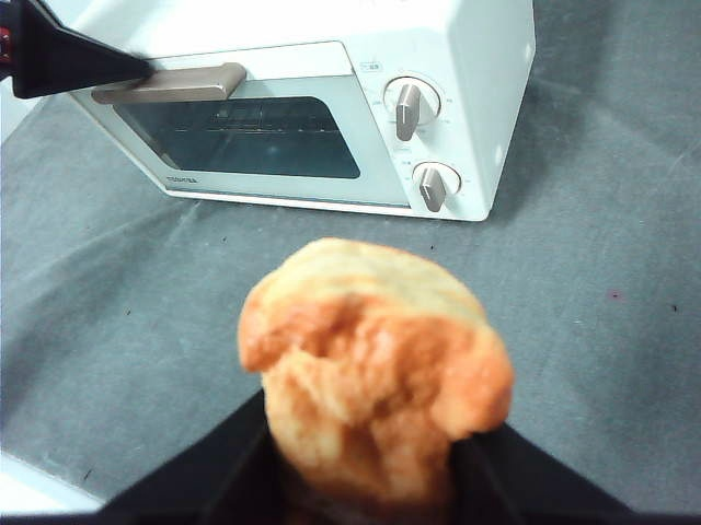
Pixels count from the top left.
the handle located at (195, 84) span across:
2.3 cm
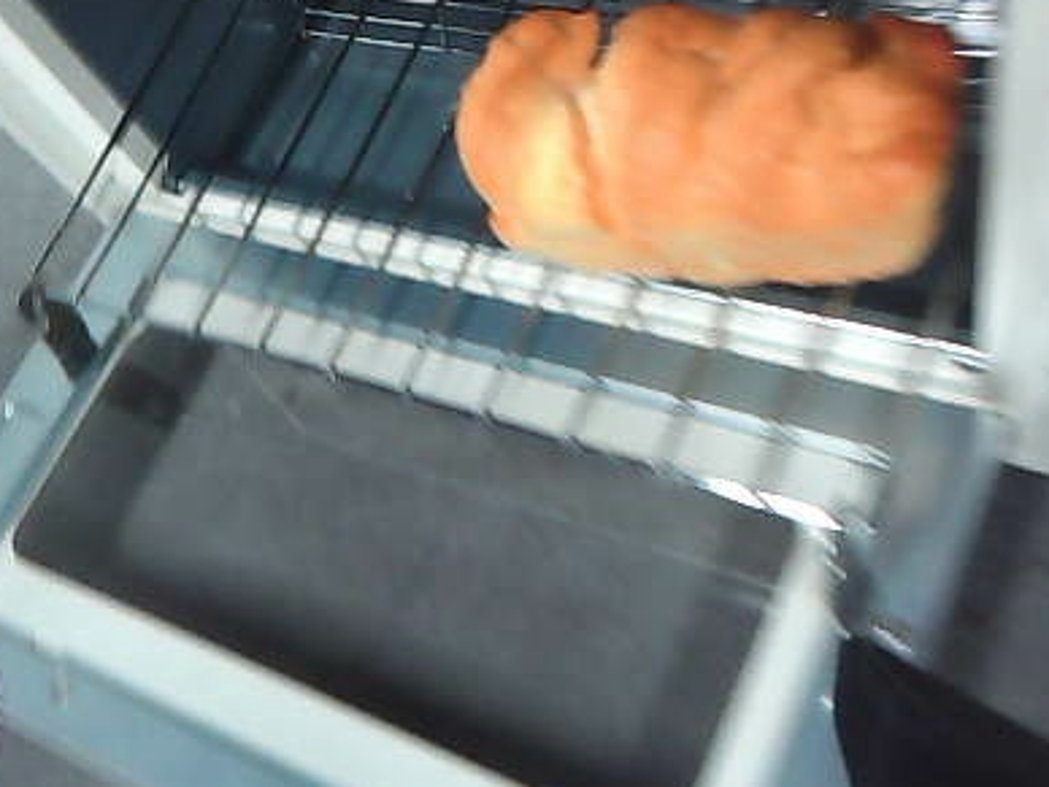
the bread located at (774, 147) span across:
5.5 cm
